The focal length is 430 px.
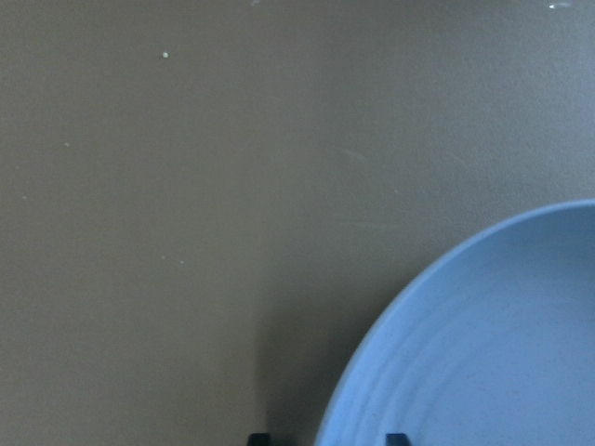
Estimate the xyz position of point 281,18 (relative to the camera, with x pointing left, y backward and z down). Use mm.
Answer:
(7, -176, -84)

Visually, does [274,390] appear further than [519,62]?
No

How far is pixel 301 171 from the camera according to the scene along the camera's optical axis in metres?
0.172

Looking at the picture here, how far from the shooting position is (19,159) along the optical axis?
0.516 ft

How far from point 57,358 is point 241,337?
65 mm

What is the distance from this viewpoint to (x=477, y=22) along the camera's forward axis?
0.189m

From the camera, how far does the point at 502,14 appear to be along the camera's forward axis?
0.628 feet

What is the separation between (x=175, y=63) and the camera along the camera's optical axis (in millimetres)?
168

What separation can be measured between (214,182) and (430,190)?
0.291 feet

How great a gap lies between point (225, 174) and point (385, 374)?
0.097m

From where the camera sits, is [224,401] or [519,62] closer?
[224,401]

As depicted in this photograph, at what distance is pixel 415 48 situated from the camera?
7.23 inches

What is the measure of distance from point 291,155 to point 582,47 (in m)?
0.145

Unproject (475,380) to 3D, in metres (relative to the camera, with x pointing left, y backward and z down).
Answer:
(-0.071, -0.171, 0.062)

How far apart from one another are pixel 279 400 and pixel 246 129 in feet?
0.345

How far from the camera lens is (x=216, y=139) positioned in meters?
0.168

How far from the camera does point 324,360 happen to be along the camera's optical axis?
0.167 metres

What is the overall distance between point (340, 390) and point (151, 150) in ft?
0.384

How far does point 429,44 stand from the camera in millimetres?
185

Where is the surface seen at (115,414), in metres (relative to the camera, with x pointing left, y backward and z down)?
(0.065, -0.155, 0.068)

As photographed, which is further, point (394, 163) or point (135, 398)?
point (394, 163)
